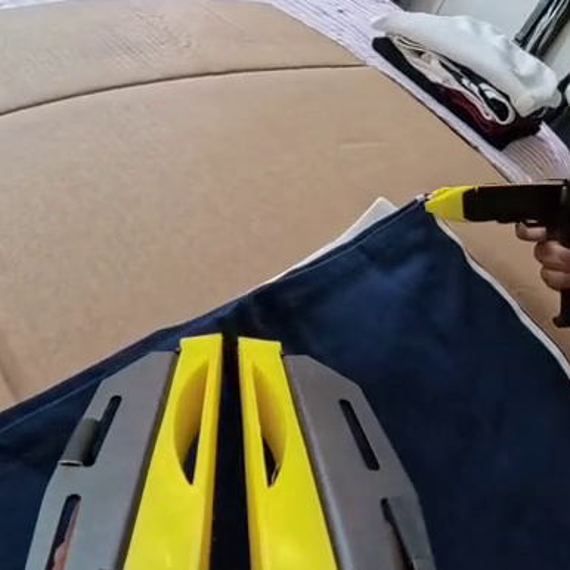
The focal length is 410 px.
Comparing point (275,127) and point (307,205), the more distant object is point (275,127).
Comparing how far point (166,266) and point (126,102) are from the camera, the nearer is point (166,266).
The depth offset of point (386,160) relative to point (139,77) is 10.2 cm.
Measured in 3D, the distance from point (126,102) to point (247,117) is 17.5 cm.
Seen from the camera, point (247,117) lies at a depth of 59.4 cm.
